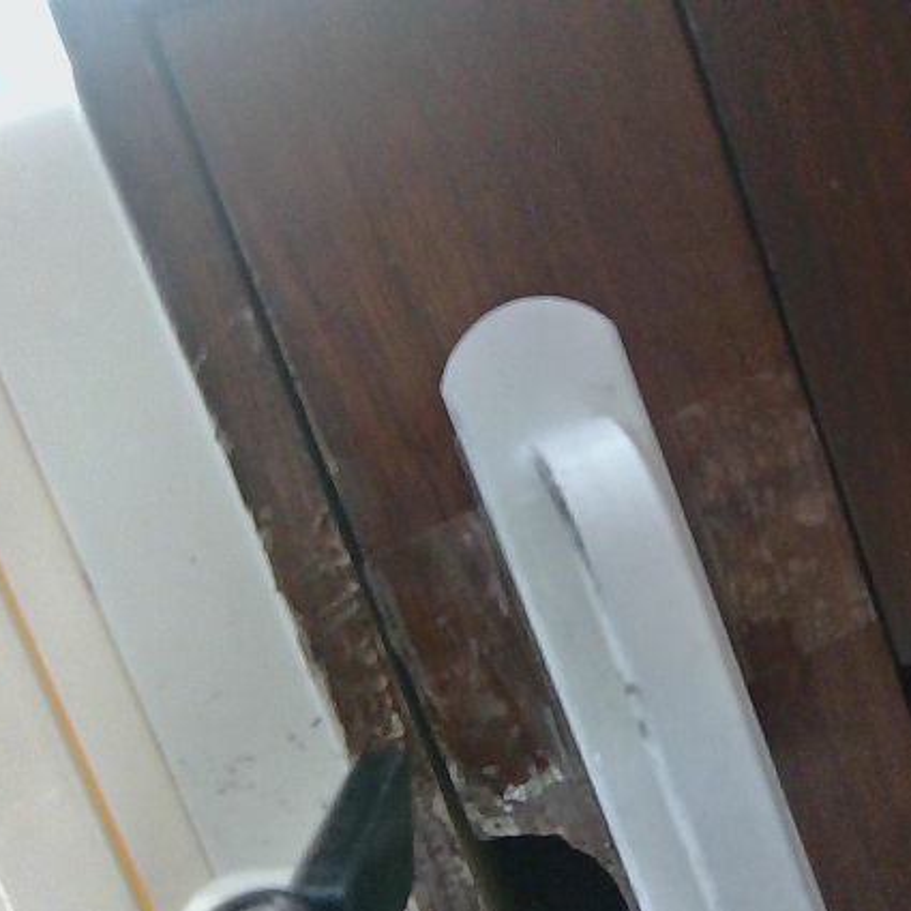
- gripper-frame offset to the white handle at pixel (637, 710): left 6 millimetres, up 16 millimetres, back 20 millimetres
